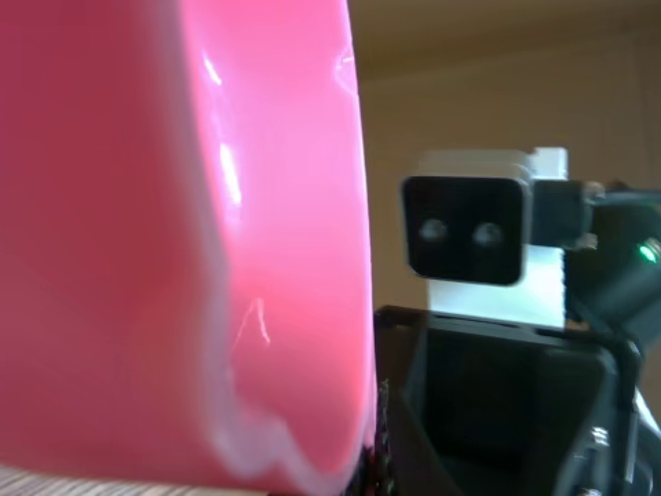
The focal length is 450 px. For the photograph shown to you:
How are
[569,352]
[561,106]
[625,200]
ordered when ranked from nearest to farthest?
[569,352] → [625,200] → [561,106]

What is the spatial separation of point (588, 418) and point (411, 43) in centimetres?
84.8

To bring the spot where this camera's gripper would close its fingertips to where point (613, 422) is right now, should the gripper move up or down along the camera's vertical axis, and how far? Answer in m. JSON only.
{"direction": "down", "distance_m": 0.027}

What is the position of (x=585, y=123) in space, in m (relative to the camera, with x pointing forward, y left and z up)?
(0.765, -0.464, 0.227)

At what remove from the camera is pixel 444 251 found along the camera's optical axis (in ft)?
0.506

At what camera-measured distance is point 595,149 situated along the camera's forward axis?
2.490 ft

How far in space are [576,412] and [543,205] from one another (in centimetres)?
6.6

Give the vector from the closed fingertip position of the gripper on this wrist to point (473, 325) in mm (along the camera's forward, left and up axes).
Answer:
(63, -43, 6)

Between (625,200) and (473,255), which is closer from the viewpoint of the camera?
(473,255)

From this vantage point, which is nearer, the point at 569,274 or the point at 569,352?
the point at 569,352

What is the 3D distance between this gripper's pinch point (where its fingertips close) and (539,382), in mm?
67

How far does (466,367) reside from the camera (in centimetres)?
14.5

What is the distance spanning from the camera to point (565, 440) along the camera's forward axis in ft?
0.371

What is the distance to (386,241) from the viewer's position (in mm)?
936

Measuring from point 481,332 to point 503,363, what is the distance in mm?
14

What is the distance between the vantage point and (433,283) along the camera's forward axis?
0.170 metres

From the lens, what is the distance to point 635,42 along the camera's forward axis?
723 mm

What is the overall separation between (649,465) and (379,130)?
2.713 feet

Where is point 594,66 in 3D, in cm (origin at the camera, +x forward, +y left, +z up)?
(75.5, -47.4, 32.6)

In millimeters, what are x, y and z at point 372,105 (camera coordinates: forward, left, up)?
(951, -91, 304)

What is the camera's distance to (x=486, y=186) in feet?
0.453

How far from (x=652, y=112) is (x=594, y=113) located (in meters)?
0.092

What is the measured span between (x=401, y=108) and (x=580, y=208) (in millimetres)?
833

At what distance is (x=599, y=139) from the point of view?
29.73 inches

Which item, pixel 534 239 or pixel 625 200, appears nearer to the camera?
pixel 534 239

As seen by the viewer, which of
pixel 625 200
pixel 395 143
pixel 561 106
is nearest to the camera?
pixel 625 200
